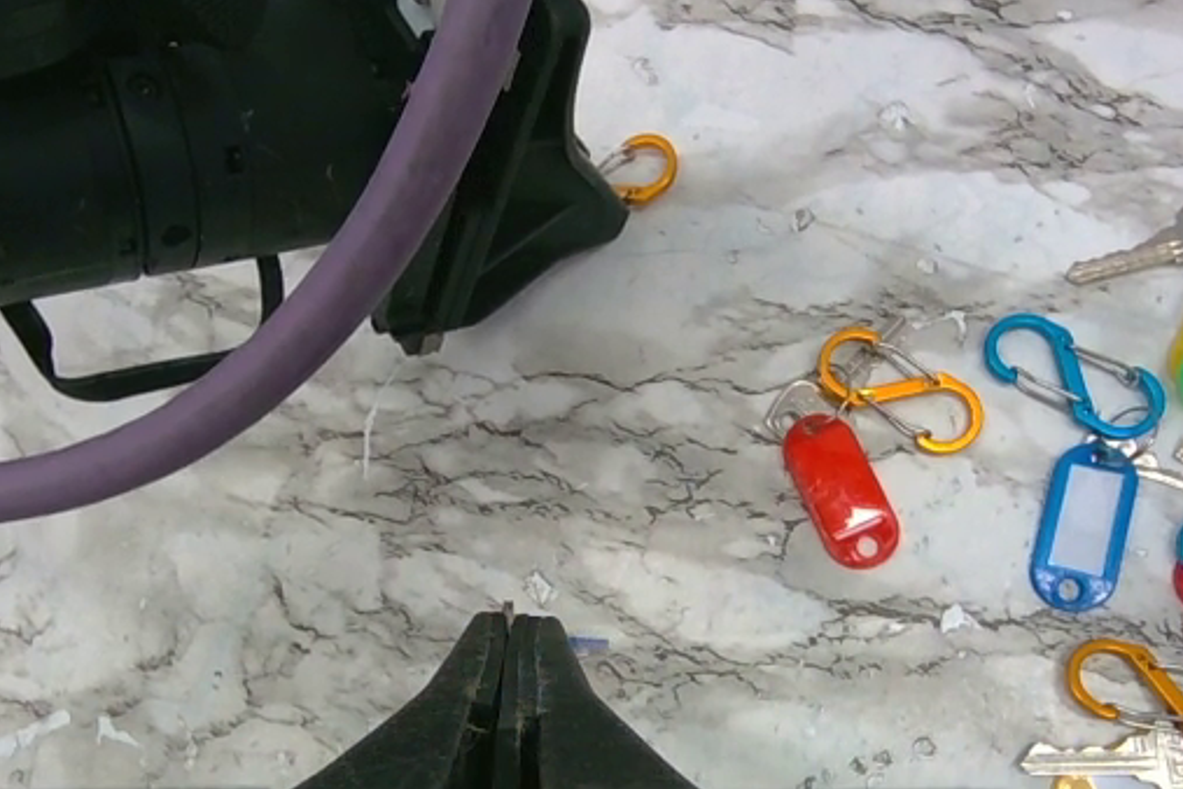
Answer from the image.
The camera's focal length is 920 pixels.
Operator: Looking at the red tag near (827, 465), how wide is it?
Robot: 0.9 inches
Operator: Quick one: depth of the blue tag near (1093, 489)?
(1) 3.7 inches (2) 16.7 inches (3) 6.2 inches (4) 10.1 inches
Robot: 4
Operator: The red tag near (827, 465) — how long is it?
(1) 1.9 inches (2) 1.1 inches
Robot: 1
Operator: Looking at this picture, how long is the blue tag near (1093, 489)?
(1) 1.2 inches (2) 1.9 inches (3) 0.4 inches (4) 0.7 inches
Robot: 2
Operator: Estimate the distance between the camera and the red tag near (827, 465).
(1) 10.8 inches (2) 17.3 inches (3) 27.6 inches
Robot: 1
